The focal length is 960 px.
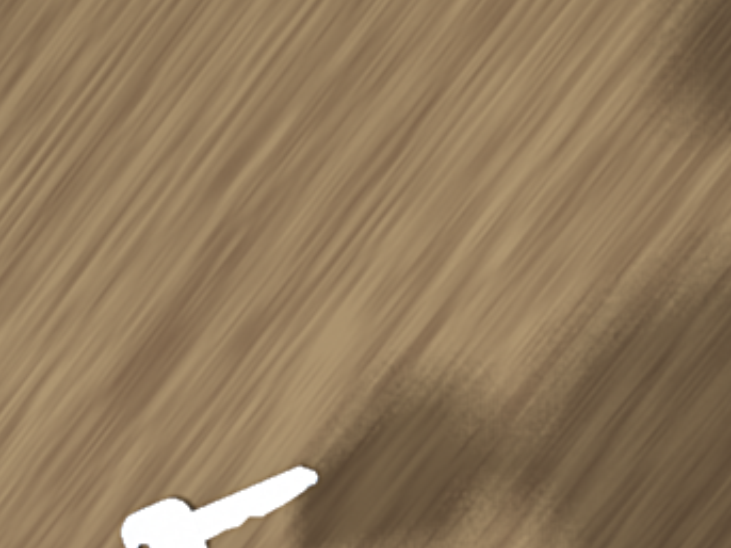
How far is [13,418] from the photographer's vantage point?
0.822 feet

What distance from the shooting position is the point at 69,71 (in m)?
0.25

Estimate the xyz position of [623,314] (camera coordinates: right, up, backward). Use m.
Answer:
(0.064, -0.010, -0.237)

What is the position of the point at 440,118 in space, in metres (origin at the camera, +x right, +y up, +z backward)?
(0.019, 0.039, -0.243)

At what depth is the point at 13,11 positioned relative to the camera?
25.4 cm

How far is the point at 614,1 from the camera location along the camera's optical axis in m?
0.24

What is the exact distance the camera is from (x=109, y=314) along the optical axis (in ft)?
0.82

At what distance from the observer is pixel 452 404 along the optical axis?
0.789 feet

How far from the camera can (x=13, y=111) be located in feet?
0.83

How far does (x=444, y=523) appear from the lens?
23.9cm

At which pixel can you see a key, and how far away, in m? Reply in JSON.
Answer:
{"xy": [190, 527], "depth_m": 0.242}
